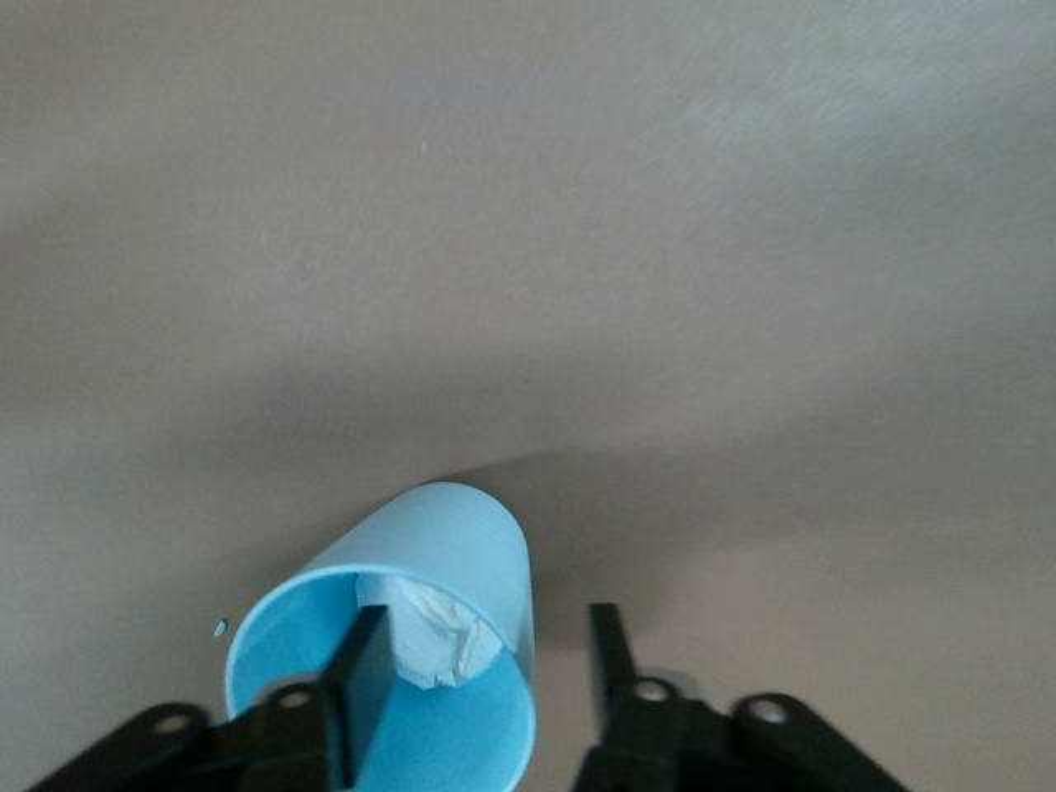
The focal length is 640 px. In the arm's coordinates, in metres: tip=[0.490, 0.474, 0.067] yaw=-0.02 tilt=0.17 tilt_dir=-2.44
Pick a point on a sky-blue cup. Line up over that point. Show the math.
Sky-blue cup: pixel (449, 537)
Spot straight below the gripper: (514, 552)
Gap right in the picture ≈ -0.012 m
Gap up in the picture ≈ 0.021 m
Picture right, in the arm's axes = (cos(yaw), sin(yaw)) = (cos(-0.02), sin(-0.02)) = (1.000, -0.020)
Picture up, in the arm's axes = (-sin(yaw), cos(yaw)) = (0.020, 1.000)
Move = gap right × picture right + gap up × picture up = -0.012 × (1.000, -0.020) + 0.021 × (0.020, 1.000) = (-0.012, 0.021) m
Goal = tip + move = (0.490, 0.474) + (-0.012, 0.021) = (0.478, 0.495) m
Distance to move = √((-0.012)² + 0.021²) = 0.024 m
Lined up already (within 0.02 m)? 0.024 ≥ 0.02, so no
